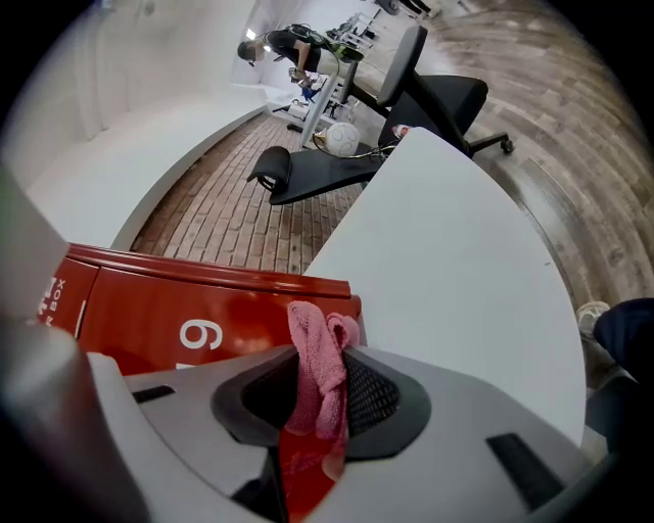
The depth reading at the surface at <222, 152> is 85.7 centimetres.
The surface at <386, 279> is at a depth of 16.4 centimetres.
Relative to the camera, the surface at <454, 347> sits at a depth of 8.8 centimetres.
